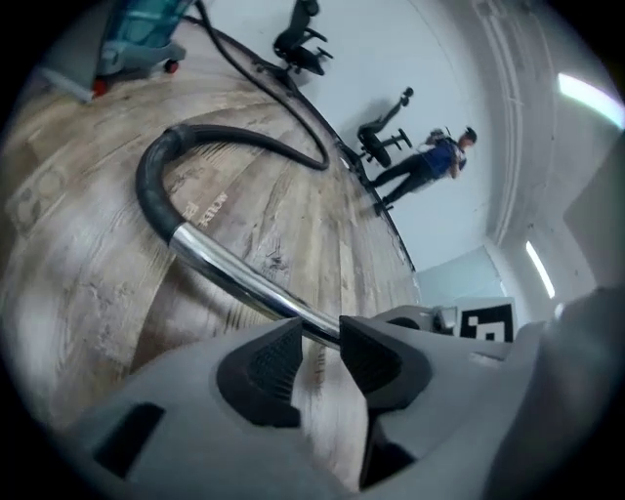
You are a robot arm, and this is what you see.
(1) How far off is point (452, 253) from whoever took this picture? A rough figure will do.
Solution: Around 345 centimeters.
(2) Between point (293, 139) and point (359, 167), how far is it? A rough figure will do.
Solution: That's roughly 155 centimeters.
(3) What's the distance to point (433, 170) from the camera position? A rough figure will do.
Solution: 132 centimeters or so.
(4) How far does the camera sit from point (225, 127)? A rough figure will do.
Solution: Point (225, 127) sits about 27 centimeters away.
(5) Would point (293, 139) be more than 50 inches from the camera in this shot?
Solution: Nope.
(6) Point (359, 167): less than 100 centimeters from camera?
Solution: Nope.
